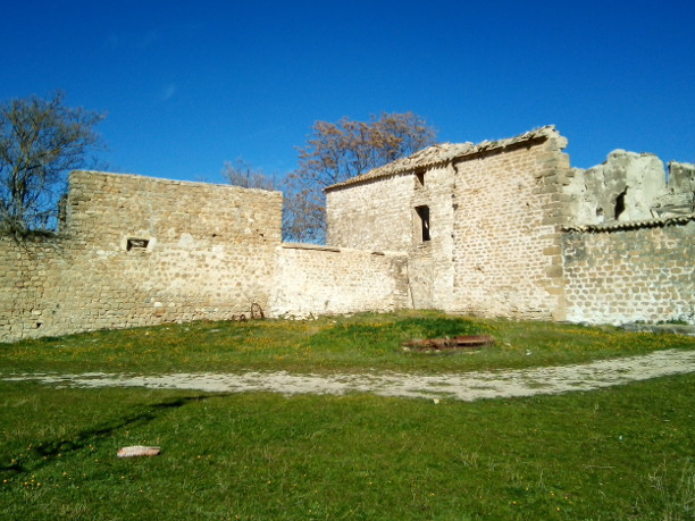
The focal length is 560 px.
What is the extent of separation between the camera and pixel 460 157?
20.8 metres

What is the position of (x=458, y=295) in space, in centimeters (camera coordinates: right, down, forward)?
(419, 133, 2090)

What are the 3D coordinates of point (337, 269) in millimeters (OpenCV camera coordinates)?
(-353, 340, 21042)

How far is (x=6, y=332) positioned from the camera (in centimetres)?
1528

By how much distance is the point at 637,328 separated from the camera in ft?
50.3

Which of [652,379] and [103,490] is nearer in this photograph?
[103,490]

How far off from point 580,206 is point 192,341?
15.3 meters

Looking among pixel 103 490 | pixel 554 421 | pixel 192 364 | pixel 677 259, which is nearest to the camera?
pixel 103 490

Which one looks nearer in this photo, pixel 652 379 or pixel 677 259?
pixel 652 379

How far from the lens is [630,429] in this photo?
5744mm

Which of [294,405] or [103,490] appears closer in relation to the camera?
[103,490]

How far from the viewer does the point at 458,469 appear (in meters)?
4.70

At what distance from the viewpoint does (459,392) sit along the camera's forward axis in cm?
801

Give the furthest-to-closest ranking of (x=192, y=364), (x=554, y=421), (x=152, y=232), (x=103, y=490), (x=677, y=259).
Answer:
(x=152, y=232), (x=677, y=259), (x=192, y=364), (x=554, y=421), (x=103, y=490)

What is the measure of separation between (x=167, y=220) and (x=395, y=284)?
9.37 meters

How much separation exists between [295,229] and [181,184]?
68.3 ft

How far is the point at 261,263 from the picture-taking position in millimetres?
19778

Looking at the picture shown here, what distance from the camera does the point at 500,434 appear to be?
224 inches

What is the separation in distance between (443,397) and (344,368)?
3.60 metres

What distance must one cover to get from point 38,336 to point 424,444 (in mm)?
13918

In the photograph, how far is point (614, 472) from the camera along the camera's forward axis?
14.9 feet

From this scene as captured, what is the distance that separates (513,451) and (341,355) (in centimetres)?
764

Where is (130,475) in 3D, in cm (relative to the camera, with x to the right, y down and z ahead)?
(-179, 177, 467)
